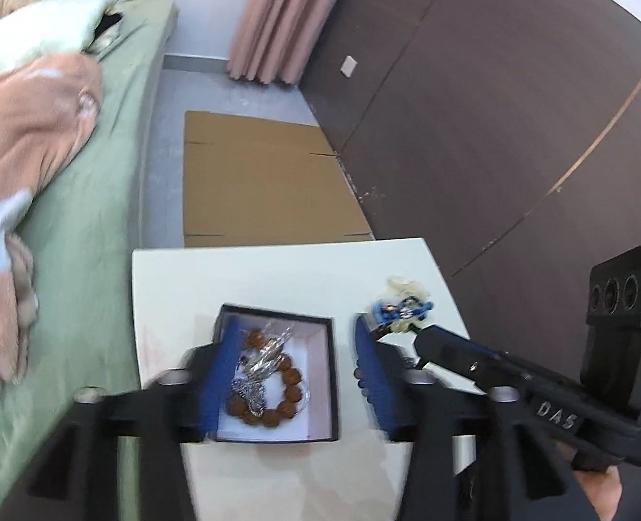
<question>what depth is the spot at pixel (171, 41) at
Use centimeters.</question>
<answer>approx. 109.3 cm</answer>
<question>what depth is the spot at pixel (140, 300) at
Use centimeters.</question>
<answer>approx. 25.5 cm</answer>
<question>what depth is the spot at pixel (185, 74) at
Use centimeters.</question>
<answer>approx. 125.5 cm</answer>
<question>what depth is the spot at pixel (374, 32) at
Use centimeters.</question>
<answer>approx. 98.9 cm</answer>
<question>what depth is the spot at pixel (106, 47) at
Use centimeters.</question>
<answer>approx. 43.6 cm</answer>
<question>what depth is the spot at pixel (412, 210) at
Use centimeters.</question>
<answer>approx. 96.2 cm</answer>
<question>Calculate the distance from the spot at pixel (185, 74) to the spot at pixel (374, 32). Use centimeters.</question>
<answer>approx. 101.4 cm</answer>
